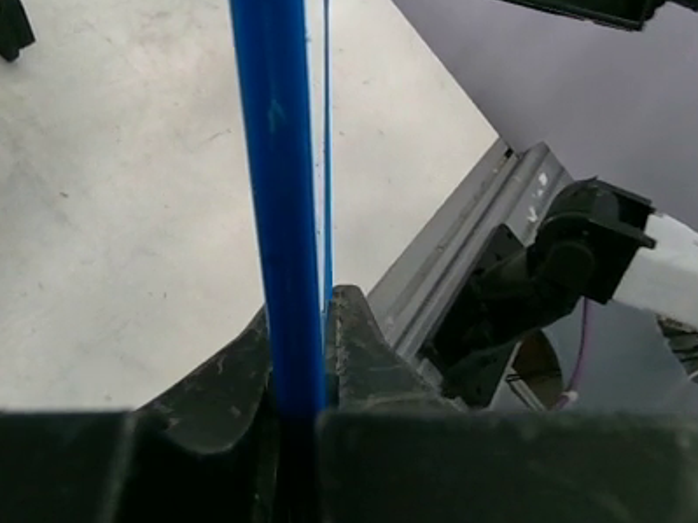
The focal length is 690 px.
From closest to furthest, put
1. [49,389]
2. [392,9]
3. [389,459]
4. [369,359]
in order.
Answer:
[389,459], [369,359], [49,389], [392,9]

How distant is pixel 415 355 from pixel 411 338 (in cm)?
1.3

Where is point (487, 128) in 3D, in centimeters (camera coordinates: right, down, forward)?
(15.0, -14.5, 74.0)

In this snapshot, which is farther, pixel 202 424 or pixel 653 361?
pixel 653 361

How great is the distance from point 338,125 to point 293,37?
0.516m

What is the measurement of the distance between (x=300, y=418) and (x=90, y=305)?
0.985 ft

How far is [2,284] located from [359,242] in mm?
259

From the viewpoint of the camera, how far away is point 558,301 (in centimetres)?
51.2

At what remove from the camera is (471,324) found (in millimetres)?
552

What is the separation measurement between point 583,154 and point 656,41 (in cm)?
14.7

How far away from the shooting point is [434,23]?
0.778 metres

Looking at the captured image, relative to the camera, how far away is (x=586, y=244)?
1.577 feet

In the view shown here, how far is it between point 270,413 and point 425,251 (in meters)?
0.492

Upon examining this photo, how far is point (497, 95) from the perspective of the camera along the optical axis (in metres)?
0.791

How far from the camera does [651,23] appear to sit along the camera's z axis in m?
0.687

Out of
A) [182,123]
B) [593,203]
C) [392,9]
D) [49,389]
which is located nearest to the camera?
[49,389]

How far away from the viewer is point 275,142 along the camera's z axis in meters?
0.065

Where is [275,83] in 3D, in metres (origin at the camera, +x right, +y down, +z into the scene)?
(-0.007, -0.016, 0.061)

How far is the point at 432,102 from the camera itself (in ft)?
2.256

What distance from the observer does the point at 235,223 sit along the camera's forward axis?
1.472 ft

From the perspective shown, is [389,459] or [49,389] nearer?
[389,459]

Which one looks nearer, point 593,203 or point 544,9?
point 544,9

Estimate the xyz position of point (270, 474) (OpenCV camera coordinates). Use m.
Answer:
(-0.009, 0.024, 0.079)
